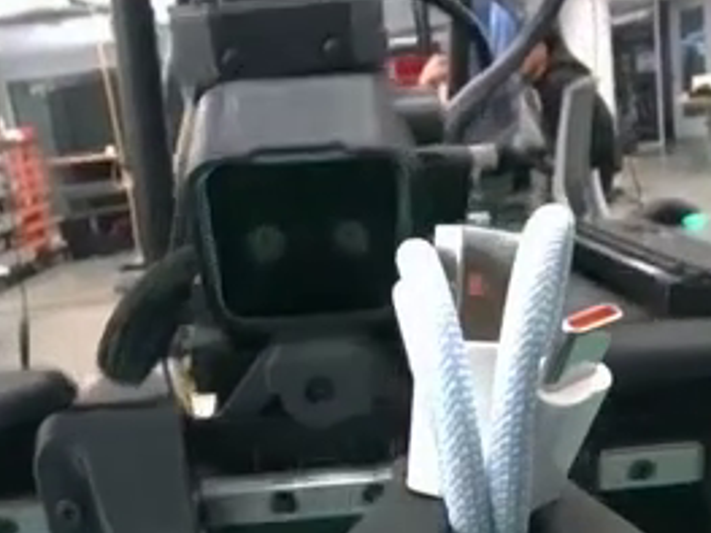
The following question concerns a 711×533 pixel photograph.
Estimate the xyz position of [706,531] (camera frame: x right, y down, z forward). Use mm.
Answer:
(75, 57, 179)

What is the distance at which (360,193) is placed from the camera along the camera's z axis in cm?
17.3

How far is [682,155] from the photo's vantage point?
4.89m

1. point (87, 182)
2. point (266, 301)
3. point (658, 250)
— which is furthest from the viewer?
point (87, 182)

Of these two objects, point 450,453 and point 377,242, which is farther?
point 377,242

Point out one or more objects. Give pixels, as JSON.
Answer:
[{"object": "white cable", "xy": [496, 393]}]

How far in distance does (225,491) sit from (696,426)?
0.10 meters

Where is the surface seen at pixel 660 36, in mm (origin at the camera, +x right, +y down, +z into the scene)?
(1688, -1260, 4854)

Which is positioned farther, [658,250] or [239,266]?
[658,250]

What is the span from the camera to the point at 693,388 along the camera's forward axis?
0.17 meters

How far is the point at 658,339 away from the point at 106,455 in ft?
0.37

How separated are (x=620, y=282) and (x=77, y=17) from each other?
4.76 metres

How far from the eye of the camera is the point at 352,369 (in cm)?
18.3

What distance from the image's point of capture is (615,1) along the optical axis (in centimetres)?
487.0

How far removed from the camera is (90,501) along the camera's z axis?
0.16m

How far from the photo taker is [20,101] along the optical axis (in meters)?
5.06

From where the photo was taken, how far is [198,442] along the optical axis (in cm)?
18.7
